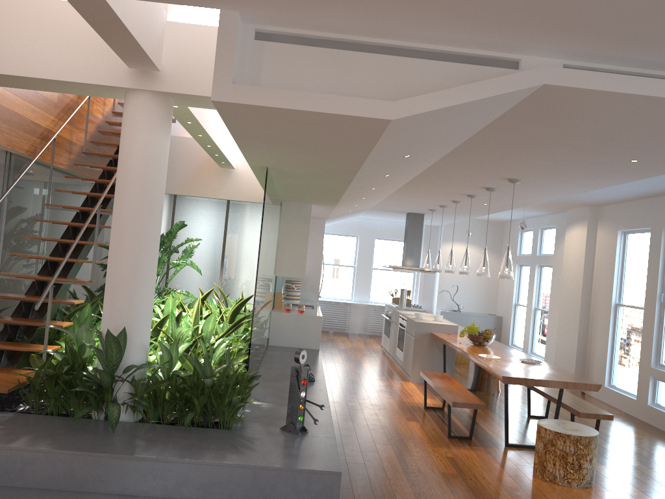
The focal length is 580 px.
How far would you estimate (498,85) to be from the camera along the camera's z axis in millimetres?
2828

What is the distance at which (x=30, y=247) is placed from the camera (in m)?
5.91

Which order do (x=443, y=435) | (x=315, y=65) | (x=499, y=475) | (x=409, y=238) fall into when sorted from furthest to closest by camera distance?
(x=409, y=238) > (x=443, y=435) > (x=499, y=475) > (x=315, y=65)

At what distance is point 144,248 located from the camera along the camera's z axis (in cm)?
388

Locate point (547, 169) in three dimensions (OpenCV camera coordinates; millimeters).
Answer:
(1868, -698, 5013)

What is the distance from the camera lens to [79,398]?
375cm

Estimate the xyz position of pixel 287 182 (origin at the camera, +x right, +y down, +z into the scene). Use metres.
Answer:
(-0.43, -0.65, 5.55)

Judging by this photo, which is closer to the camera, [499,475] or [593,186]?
[499,475]

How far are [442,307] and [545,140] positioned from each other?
337 inches

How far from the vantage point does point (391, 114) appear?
2.80 m

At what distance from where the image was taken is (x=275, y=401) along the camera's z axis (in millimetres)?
4700

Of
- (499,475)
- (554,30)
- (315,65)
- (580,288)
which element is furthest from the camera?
(580,288)

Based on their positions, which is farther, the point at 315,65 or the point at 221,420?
the point at 221,420

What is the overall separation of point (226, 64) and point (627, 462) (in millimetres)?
4864

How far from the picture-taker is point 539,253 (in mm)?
10499

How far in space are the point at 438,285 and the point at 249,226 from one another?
5443mm

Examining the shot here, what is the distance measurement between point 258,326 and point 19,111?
9.52 feet

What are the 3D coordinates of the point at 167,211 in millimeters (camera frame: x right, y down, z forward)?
(-2344, -539, 8169)

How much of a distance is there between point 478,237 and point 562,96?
955 cm

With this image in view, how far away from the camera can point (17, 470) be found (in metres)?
3.17

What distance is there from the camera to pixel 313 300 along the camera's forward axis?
10096 mm

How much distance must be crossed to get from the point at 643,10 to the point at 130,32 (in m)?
2.54

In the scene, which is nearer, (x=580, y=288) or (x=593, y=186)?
(x=593, y=186)
